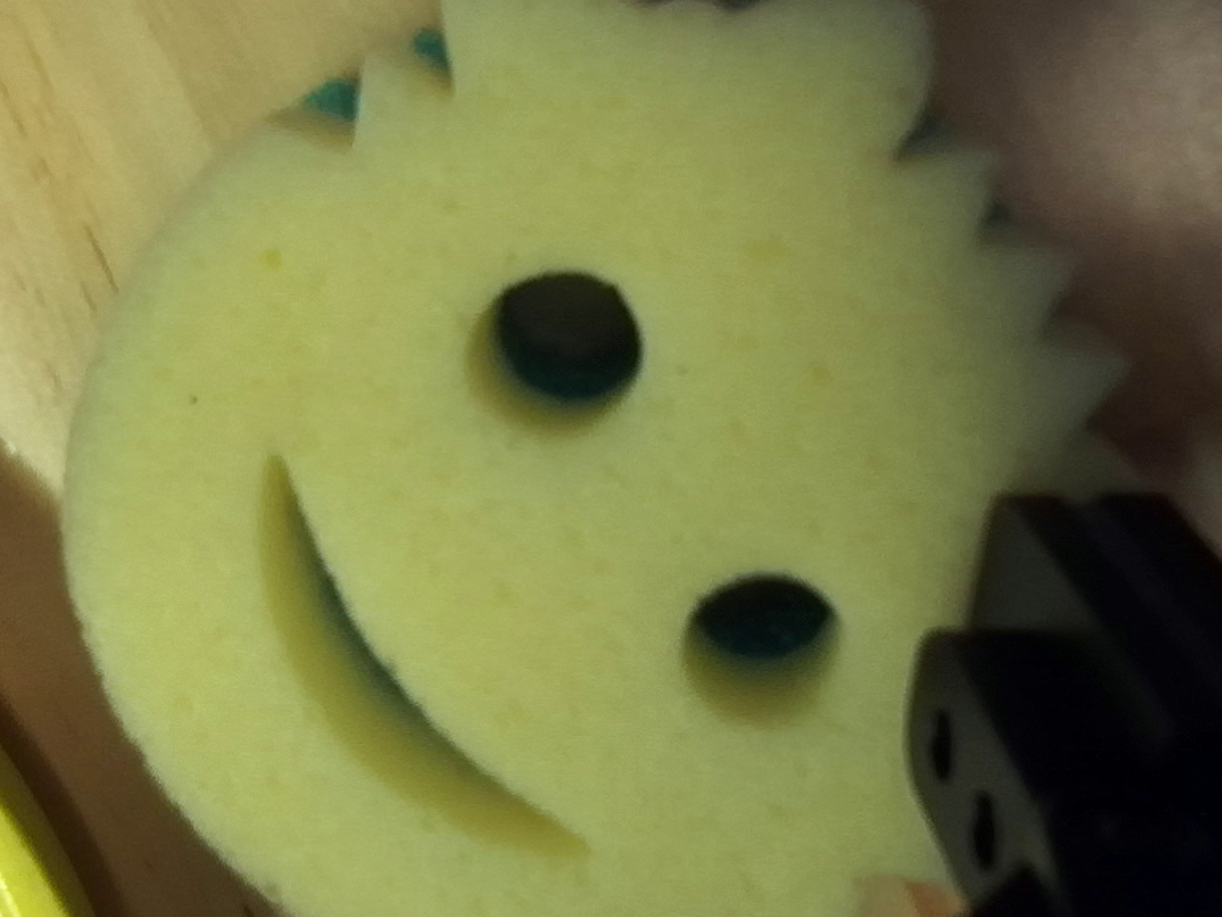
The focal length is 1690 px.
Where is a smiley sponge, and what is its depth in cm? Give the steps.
Location: (585, 374)
Edge pixels: (121, 295), (964, 592)
Span in pixels = √((964 − 121)² + (592 − 295)²) = 894 px
Actual span ≈ 8.1 cm
Distance from the camera = focal length × actual span ÷ span in pixels = 1690 × 8.1 ÷ 894 = 15.3 cm
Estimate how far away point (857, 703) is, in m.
0.157
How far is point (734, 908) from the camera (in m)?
0.166
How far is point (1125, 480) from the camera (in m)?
0.151
